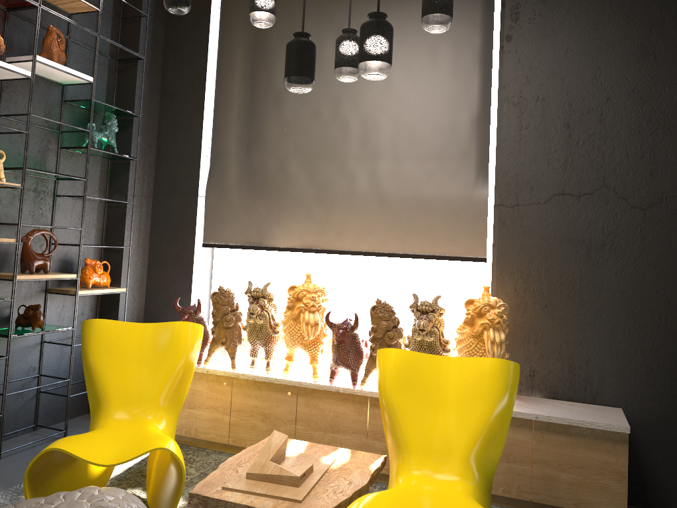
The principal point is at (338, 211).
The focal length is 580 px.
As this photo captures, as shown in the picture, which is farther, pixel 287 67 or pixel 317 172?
pixel 317 172

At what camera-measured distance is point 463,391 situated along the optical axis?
2.58 meters

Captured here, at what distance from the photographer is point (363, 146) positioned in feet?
13.8

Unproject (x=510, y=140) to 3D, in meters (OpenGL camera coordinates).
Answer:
(1.07, 0.44, -3.63)

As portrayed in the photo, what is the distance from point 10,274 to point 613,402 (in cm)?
367

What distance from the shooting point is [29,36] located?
3.86 metres

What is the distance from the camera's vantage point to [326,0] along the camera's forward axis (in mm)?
4391

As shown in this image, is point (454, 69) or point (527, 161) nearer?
point (527, 161)

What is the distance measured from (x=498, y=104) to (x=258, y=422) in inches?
101

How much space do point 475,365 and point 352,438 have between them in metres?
1.17

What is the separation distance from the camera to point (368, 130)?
4197mm

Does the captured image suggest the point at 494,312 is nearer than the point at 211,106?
Yes

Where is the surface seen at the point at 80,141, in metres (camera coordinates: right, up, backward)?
(-1.89, 0.52, -4.30)

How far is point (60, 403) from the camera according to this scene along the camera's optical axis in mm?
4180

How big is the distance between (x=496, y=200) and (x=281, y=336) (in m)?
1.65

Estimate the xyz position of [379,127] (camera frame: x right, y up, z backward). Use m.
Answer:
(0.29, 0.60, -4.17)

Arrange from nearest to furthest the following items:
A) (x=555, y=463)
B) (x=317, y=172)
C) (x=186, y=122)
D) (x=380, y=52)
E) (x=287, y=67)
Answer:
(x=380, y=52) < (x=287, y=67) < (x=555, y=463) < (x=317, y=172) < (x=186, y=122)

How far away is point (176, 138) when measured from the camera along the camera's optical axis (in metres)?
4.76

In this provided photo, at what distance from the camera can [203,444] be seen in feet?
12.4

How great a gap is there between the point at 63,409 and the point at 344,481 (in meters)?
2.59

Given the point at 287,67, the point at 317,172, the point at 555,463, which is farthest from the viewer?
the point at 317,172

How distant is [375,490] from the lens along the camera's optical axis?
10.7 ft

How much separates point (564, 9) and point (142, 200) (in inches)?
132
